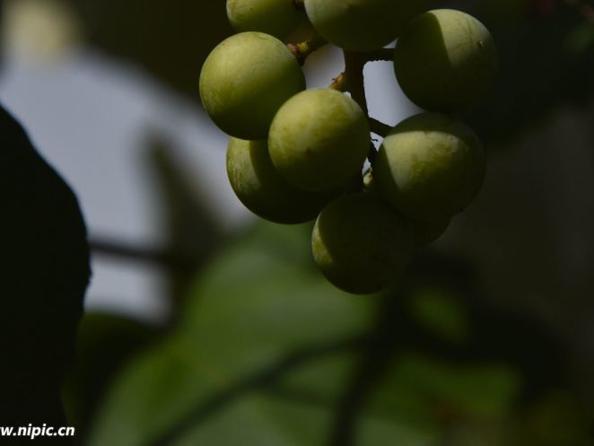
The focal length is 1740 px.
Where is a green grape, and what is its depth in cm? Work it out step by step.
Location: (429, 167)
Endpoints: (380, 193), (477, 141)
Span in the image = √((477 − 380)² + (193 − 141)²) = 110 px
Actual span ≈ 1.5 cm
Depth = focal length × actual span ÷ span in the image = 1740 × 1.5 ÷ 110 = 23.7 cm
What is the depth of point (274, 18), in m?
0.251
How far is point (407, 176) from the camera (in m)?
0.238
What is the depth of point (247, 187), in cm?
25.0
